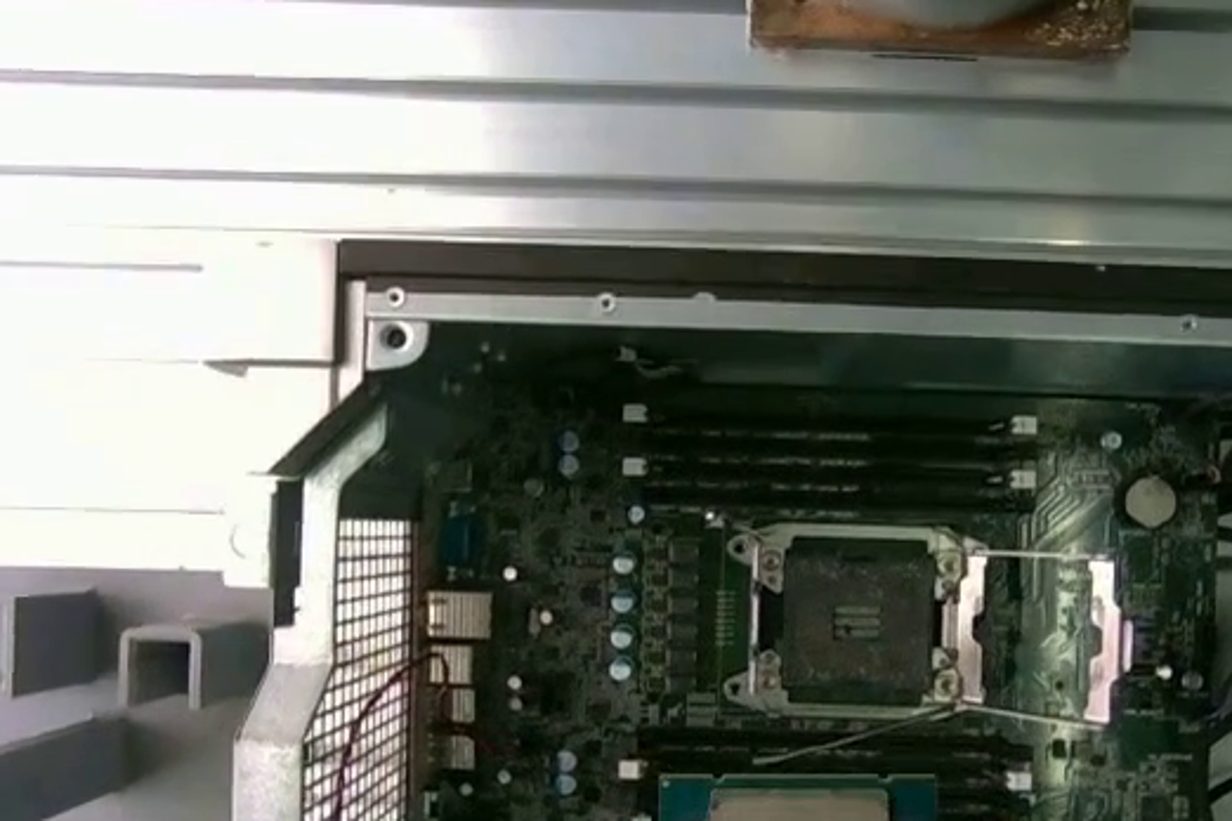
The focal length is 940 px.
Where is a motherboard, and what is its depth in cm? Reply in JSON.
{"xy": [737, 579], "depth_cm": 36.7}
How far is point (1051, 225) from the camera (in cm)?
39.3
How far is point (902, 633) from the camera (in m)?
0.37
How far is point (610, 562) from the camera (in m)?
0.37
